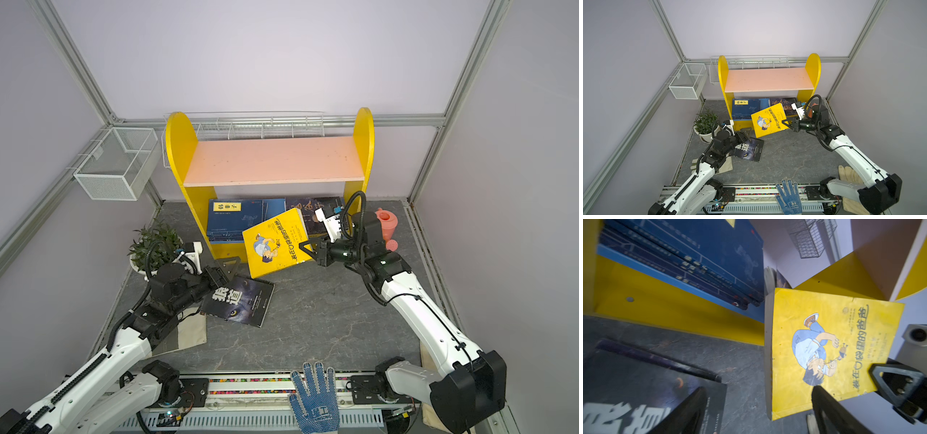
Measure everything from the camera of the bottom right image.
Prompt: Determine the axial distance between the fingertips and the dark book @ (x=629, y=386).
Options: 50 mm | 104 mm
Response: 50 mm

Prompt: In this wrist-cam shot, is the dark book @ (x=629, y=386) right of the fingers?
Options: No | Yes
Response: No

